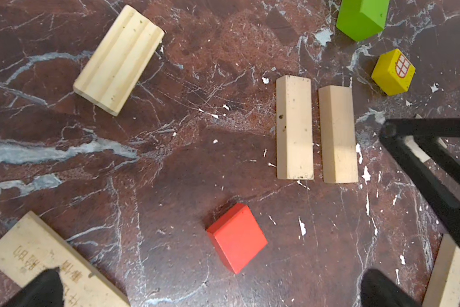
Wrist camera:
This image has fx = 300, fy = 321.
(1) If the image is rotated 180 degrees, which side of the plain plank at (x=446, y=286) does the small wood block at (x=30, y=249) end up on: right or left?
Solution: right
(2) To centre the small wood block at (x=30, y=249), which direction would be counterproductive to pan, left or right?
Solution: right
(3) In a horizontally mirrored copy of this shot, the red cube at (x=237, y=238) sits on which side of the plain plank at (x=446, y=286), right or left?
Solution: right
